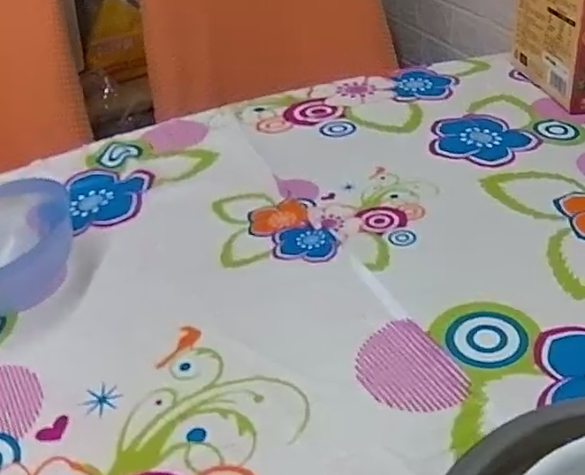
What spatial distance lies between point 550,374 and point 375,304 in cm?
9.4

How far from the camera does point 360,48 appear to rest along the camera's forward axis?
3.283 ft

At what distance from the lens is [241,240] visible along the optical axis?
387mm

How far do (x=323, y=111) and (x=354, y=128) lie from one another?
0.135 ft

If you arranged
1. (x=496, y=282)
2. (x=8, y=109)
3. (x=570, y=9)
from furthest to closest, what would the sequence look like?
(x=8, y=109), (x=570, y=9), (x=496, y=282)

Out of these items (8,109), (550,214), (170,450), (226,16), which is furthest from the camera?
(226,16)

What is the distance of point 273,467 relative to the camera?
25.3 centimetres

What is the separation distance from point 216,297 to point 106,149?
225 millimetres

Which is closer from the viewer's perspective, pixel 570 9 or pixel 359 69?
pixel 570 9

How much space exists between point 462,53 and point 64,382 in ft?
3.022

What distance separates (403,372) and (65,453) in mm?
157

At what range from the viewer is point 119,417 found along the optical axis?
0.284 meters

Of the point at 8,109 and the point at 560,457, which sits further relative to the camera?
the point at 8,109

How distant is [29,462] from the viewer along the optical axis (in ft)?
0.873

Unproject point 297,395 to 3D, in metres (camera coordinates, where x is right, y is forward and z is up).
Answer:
(0.001, 0.284, -0.069)

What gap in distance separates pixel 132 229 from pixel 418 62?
36.16 inches

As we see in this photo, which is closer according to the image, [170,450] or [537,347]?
[170,450]

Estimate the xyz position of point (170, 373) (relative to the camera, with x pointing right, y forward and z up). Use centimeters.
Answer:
(-5.8, 30.3, -6.2)

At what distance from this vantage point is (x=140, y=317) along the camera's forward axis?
338 mm

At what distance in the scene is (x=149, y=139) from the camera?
1.696 feet

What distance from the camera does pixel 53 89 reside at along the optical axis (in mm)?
832

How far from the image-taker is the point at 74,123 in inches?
33.56

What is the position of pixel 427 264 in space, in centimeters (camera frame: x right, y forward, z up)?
(7.3, 35.1, -1.4)
